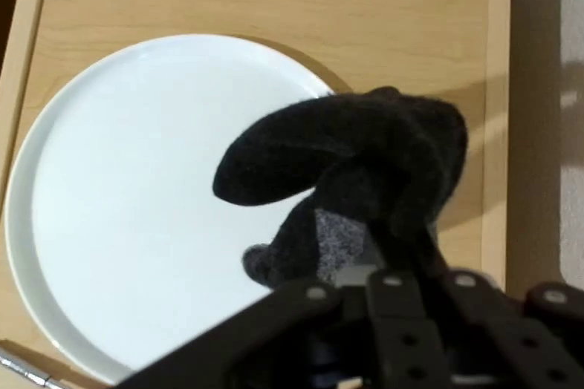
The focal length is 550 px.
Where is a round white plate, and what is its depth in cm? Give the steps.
Position in the image: (127, 240)
Endpoints: (89, 373), (207, 35)
Size in pixels = √((207 - 89)² + (373 - 35)²) = 358 px
True size ≈ 25.3 cm
Depth = focal length × true size / size in pixels = 550 × 25.3 / 358 = 38.9 cm
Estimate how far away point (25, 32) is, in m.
0.424
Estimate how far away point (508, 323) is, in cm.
10.3
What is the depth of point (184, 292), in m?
0.387
